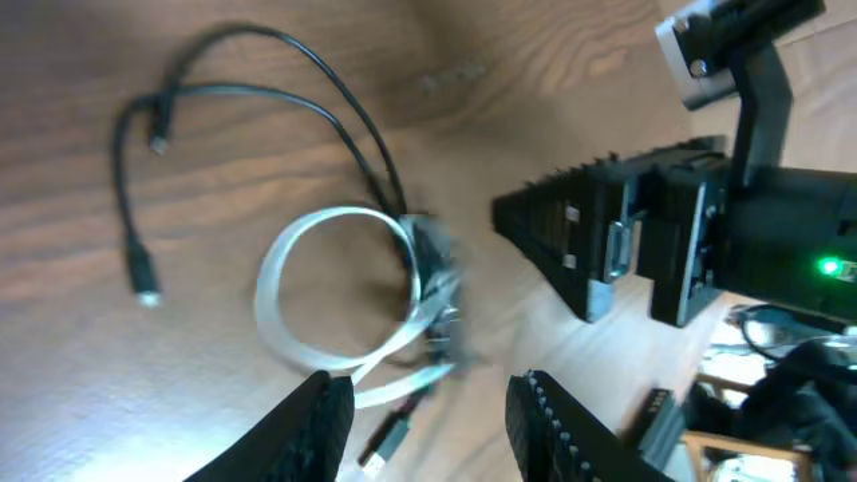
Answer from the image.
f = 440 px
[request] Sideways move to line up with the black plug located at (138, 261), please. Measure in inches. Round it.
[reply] That's 6 inches to the left.
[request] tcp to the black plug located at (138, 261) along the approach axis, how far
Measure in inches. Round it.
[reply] Roughly 5 inches ahead of the tips.
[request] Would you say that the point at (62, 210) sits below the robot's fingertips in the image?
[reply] No.
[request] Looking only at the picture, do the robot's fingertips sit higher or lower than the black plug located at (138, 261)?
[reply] The robot's fingertips are lower in the picture.
